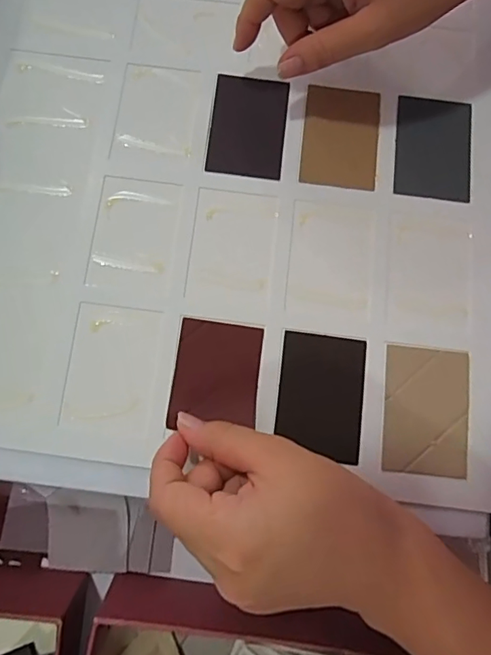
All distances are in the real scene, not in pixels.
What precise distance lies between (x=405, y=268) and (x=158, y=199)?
157 millimetres

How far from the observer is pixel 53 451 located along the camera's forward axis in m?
0.29

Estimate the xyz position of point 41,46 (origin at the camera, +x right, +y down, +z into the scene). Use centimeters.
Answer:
(-13.8, -18.8, 29.7)

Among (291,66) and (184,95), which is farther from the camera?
(184,95)

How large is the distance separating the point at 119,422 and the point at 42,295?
0.282 ft

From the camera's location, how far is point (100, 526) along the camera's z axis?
0.33m

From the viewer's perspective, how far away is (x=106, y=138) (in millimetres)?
296

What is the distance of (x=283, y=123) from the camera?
0.996ft

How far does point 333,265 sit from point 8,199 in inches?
8.05

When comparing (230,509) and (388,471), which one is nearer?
(230,509)

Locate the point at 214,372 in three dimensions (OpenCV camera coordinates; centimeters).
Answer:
(-1.9, 2.3, 29.4)

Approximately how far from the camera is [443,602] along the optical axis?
251 mm

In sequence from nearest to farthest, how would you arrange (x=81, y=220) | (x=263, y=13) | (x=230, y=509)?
1. (x=230, y=509)
2. (x=263, y=13)
3. (x=81, y=220)

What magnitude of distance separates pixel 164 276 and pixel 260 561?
15.2cm

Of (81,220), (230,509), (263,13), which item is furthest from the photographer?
(81,220)

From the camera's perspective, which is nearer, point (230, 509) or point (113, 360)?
point (230, 509)

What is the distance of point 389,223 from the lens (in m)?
0.31

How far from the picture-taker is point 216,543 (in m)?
0.23

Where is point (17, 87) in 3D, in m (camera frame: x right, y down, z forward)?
(-0.150, -0.157, 0.295)

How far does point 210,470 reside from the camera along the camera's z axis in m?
0.27

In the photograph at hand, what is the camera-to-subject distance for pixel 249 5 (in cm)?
24.9

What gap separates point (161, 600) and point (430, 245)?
25.3 centimetres

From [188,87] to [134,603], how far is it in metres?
0.30
